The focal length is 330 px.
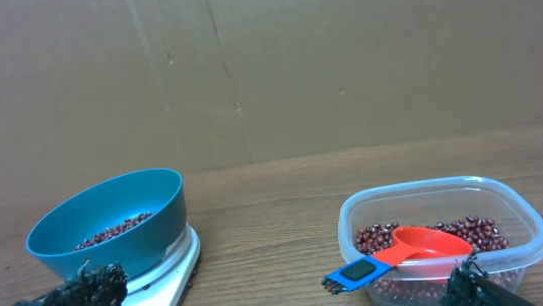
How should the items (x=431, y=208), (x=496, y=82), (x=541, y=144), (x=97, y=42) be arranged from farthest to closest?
(x=97, y=42), (x=496, y=82), (x=541, y=144), (x=431, y=208)

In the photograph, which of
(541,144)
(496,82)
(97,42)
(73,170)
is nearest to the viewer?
(541,144)

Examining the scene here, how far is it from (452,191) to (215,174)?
0.441 meters

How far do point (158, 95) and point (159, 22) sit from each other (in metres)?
0.129

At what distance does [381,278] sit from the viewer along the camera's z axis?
243mm

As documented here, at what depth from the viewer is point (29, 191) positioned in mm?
792

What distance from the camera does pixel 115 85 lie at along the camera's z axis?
646mm

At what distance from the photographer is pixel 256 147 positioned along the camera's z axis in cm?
65.0

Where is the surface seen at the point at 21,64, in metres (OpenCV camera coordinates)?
(-0.483, -0.171, 0.662)

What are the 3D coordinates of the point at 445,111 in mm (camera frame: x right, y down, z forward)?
(304, -73, 562)

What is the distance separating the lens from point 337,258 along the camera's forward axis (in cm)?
36.2

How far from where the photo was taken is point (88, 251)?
305 mm

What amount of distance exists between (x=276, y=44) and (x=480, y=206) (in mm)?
399

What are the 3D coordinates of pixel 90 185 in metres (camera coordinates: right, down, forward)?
(-0.405, 0.074, 0.755)

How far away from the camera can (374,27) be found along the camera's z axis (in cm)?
52.9

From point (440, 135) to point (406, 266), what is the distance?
0.418 meters

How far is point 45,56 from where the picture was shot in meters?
0.647

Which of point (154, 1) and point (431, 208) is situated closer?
point (431, 208)

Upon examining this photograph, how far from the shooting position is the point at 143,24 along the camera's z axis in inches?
23.23

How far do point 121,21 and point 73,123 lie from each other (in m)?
0.244

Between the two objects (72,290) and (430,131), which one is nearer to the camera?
(72,290)

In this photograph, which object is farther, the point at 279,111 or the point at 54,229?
the point at 279,111

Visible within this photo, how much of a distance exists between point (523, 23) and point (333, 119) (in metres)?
0.326
